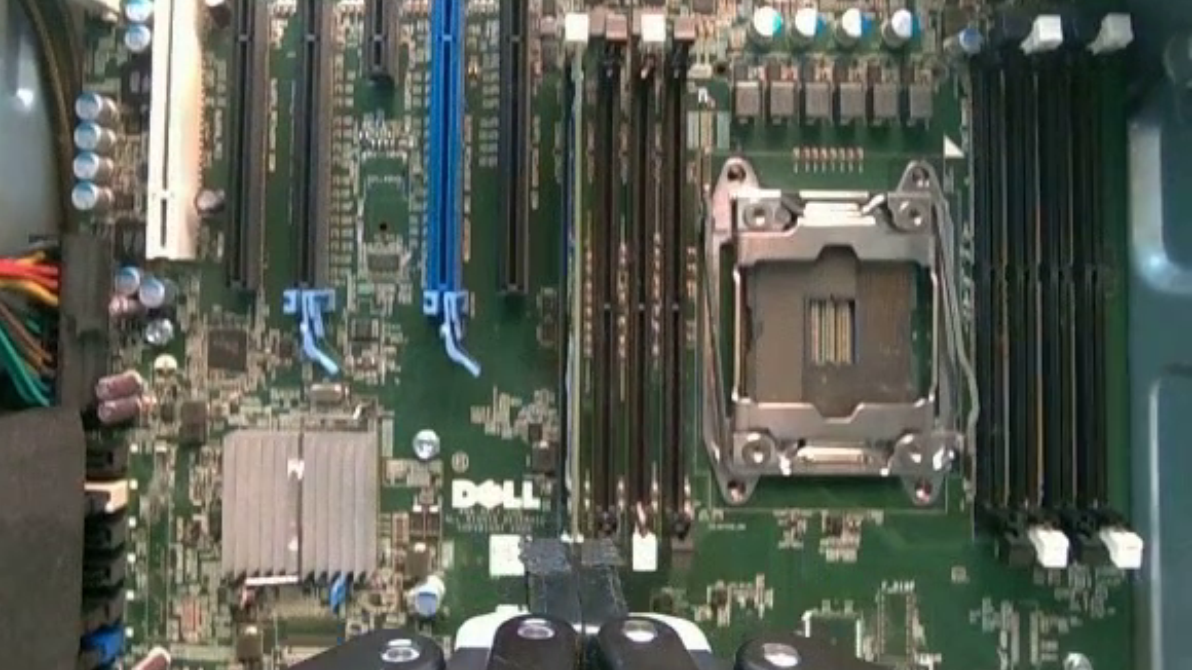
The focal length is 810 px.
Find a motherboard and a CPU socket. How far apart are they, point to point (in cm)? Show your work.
Motherboard: pixel (613, 200), depth ≈ 24.8 cm
CPU socket: pixel (829, 360), depth ≈ 24.4 cm
Offset across the image ≈ 8.1 cm
Depth offset = 24.8 - 24.4 = 0.4 cm
Straight-line distance = √(offset across the image² + depth offset²) = √(8.1² + 0.4²) = 8.1 cm
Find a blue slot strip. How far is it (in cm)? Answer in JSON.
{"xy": [444, 294], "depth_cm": 23.6}
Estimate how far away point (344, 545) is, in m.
0.237
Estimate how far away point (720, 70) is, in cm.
25.0
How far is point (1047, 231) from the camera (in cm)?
24.3
